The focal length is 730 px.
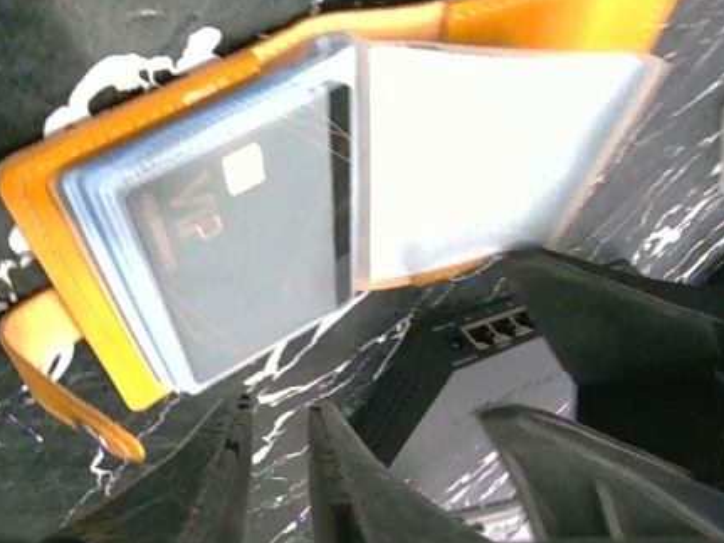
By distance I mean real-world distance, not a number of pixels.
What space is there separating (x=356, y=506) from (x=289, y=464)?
256 mm

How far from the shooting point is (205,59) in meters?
0.147

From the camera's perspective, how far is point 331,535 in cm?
7.9

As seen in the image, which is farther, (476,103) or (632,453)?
(632,453)

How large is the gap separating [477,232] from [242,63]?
0.335 ft

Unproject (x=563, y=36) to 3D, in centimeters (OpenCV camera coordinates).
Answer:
(4.5, -5.3, 17.4)

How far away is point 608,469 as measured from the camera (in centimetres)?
20.0

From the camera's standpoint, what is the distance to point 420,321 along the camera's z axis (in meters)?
0.305

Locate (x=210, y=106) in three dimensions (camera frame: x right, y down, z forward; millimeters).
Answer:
(-31, -33, 146)

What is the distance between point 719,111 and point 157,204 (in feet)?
0.907

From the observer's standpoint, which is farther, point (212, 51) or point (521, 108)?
point (521, 108)

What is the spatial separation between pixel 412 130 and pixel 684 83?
0.161m

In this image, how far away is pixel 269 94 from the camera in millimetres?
148

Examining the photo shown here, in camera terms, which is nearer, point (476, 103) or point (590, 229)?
point (476, 103)

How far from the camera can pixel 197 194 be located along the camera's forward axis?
0.152 meters

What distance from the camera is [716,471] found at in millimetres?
240

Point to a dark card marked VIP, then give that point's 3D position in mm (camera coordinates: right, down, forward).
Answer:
(236,236), at (-30, -8, 170)

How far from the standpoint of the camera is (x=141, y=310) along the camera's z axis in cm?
16.8
